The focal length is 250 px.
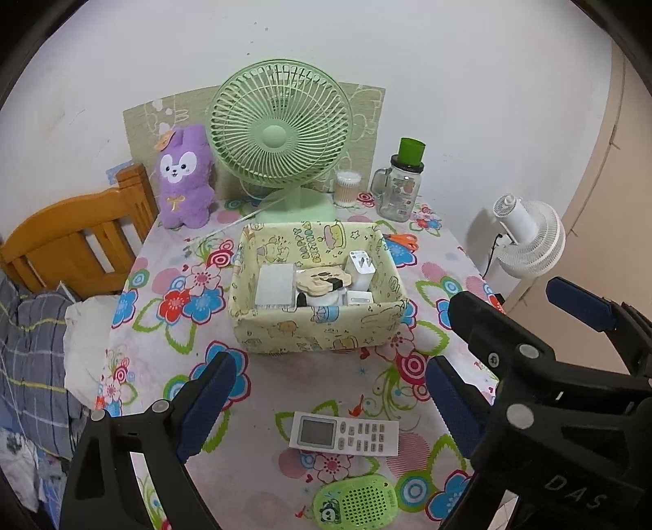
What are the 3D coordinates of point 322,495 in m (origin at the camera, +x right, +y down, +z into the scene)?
(-0.007, 0.226, 0.200)

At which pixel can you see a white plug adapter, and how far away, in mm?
(361, 265), 350 mm

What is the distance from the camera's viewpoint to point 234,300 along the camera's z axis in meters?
0.254

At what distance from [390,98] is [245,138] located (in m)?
0.375

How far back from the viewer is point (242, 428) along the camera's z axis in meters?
0.248

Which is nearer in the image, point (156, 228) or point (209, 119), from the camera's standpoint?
point (209, 119)

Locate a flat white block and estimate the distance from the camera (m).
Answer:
(275, 284), 0.347 m

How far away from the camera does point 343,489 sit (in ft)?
0.675

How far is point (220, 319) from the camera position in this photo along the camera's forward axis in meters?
0.343

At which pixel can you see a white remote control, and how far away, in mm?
(344,434), 240 mm

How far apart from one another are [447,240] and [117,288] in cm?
98.9

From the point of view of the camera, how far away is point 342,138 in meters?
0.325

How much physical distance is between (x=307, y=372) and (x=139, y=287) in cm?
34.2

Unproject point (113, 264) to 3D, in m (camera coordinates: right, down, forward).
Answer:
(-0.672, -0.065, 0.565)

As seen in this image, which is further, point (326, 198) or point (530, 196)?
point (530, 196)

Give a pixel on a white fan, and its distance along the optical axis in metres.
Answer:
(526,237), 0.601 metres

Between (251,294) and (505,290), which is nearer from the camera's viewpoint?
(251,294)

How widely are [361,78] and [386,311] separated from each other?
1.625ft

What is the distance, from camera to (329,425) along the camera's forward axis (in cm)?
24.7

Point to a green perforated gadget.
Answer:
(355, 506)

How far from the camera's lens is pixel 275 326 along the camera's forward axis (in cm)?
25.5

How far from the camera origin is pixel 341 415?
0.892 ft

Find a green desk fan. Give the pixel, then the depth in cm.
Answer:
(281,135), 29.0 cm
